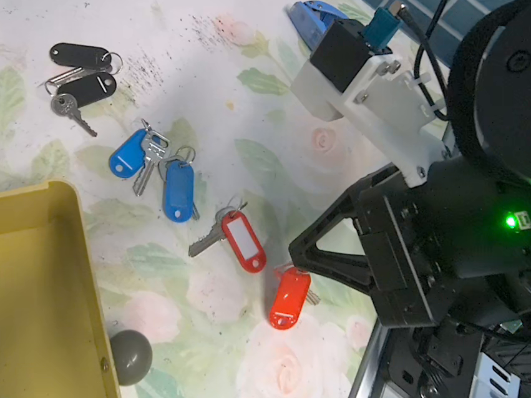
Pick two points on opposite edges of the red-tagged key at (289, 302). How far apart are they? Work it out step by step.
Actual size ≈ 4.3 cm
Edges: (281, 330), (299, 270)
Apparent size = √((299 − 281)² + (330 − 270)²) = 63 px
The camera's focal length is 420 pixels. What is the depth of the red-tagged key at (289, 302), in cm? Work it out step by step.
Depth = focal length × actual size / apparent size = 420 × 4.3 / 63 = 28.7 cm
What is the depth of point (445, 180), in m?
0.205
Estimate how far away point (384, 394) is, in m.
0.314
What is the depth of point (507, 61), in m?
0.124
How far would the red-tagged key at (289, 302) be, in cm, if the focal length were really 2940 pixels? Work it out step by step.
Depth = focal length × actual size / apparent size = 2940 × 4.3 / 63 = 200.7 cm
